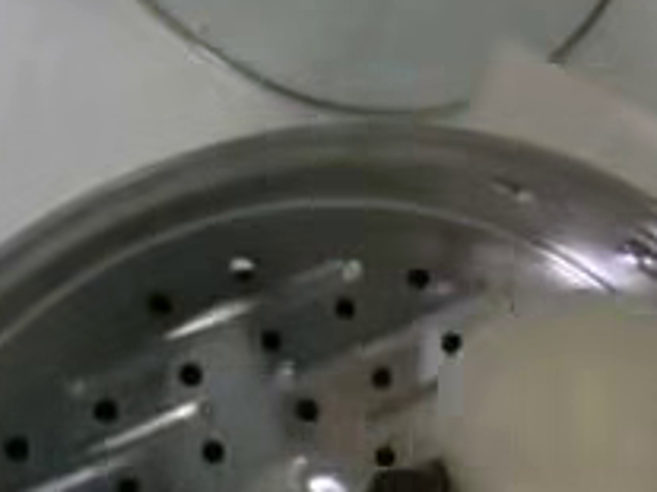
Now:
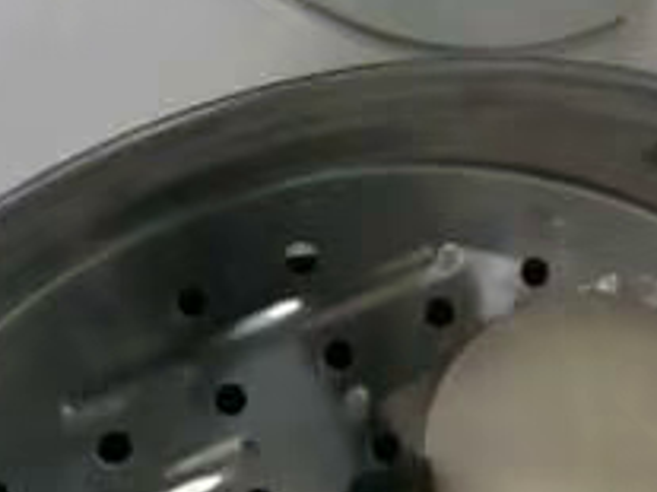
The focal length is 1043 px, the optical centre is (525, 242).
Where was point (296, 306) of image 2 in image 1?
[238, 305]
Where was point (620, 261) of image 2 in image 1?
[475, 268]
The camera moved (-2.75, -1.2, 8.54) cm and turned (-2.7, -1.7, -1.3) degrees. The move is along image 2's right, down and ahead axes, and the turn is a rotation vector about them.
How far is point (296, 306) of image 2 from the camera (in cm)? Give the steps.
Match in image 1: (238, 305)
Lens distortion: small
Corrected for the turn = (238, 305) rotated by (2.7, 1.7, 1.3) degrees = (271, 249)
Parallax in y = 249 - 306 = -57 px
Pixels from centre = 249 - 242 = 7 px
Depth = (focal length * move down - pixels from centre * move ahead) / parallax = (1043 * (-1.2) - 7 * 8.54) / (-57) = (-1251.6 - 59.78) / (-57) = -1311.38 / (-57) = 23.0 cm
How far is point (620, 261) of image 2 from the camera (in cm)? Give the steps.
Match in image 1: (475, 268)
Lens distortion: small
Corrected for the turn = (475, 268) rotated by (2.7, 1.7, 1.3) degrees = (506, 218)
Parallax in x = 506 - 620 = -114 px
Pixels from centre = 506 - 525 = -19 px
Depth = (focal length * move right - pixels from centre * move ahead) / parallax = (1043 * (-2.75) - (-19) * 8.54) / (-114) = (-2868.25 - (-162.26)) / (-114) = -2705.99 / (-114) = 23.7 cm
